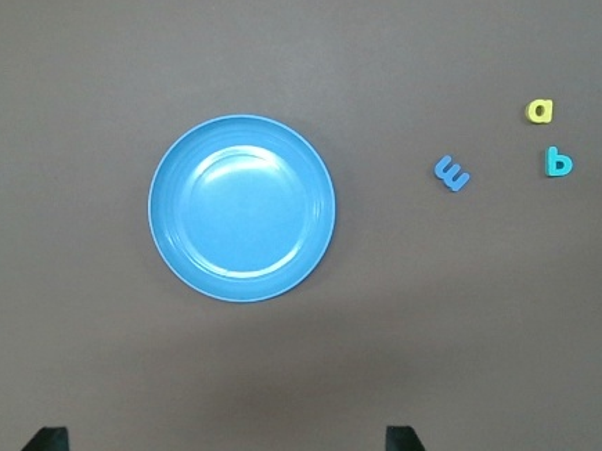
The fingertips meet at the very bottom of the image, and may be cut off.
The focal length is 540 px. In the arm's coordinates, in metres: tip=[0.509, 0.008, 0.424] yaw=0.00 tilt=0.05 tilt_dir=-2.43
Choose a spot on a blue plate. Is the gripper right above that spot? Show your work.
Blue plate: at (241, 198)
Where the gripper would land: (270, 244)
Offset right in the image ≈ -0.031 m
Offset up in the image ≈ 0.051 m
Image right, in the arm's axes = (cos(yaw), sin(yaw)) = (cos(0.00), sin(0.00)) = (1.000, 0.000)
Image up, in the arm's axes = (-sin(yaw), cos(yaw)) = (0.000, 1.000)
Move = offset right × image right + offset up × image up = -0.031 × (1.000, 0.000) + 0.051 × (0.000, 1.000) = (-0.031, 0.051) m
Goal = tip + move = (0.509, 0.008) + (-0.031, 0.051) = (0.478, 0.059) m
Length of the move = √((-0.031)² + 0.051²) = 0.060 m
Lined up (within 0.02 m)? 0.060 ≥ 0.02, so no
